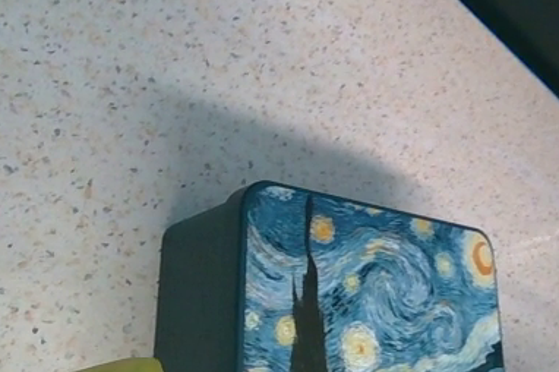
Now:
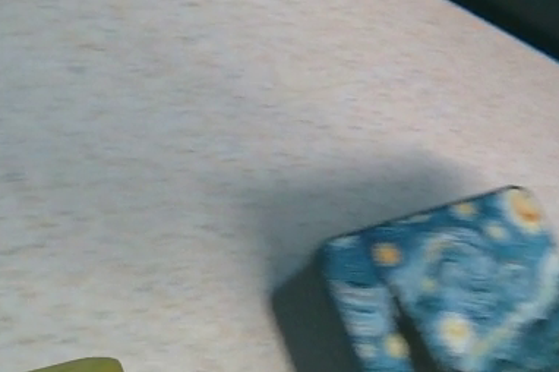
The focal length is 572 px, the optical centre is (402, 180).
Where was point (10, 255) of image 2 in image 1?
out of view
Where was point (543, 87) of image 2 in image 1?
[469, 54]
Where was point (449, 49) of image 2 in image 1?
out of view
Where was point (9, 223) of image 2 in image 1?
out of view
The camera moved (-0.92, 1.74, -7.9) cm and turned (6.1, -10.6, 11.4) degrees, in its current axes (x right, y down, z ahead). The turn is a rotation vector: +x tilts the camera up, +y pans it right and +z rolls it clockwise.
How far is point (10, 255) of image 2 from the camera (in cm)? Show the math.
Same point in image 1: out of view, so can't triangulate
Depth by eye ~ 26.9 cm
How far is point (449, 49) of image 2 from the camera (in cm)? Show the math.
Same point in image 1: out of view, so can't triangulate
Depth by eye ~ 54.9 cm
